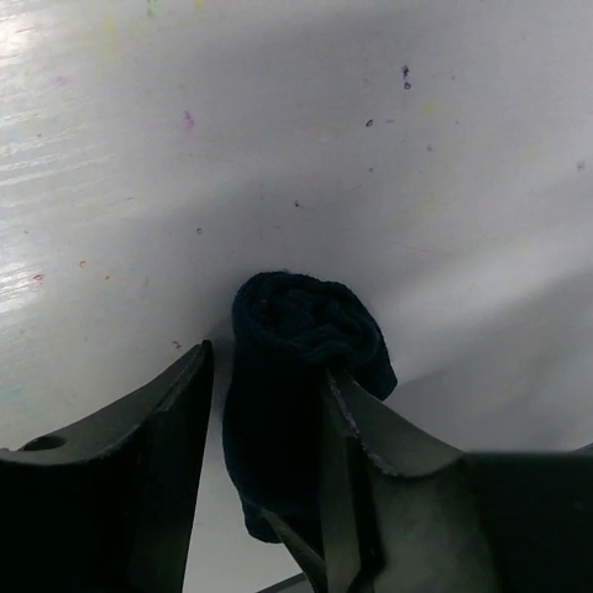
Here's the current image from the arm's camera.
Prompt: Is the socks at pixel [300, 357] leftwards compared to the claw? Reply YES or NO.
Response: NO

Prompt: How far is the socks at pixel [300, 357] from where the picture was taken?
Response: 0.133 m

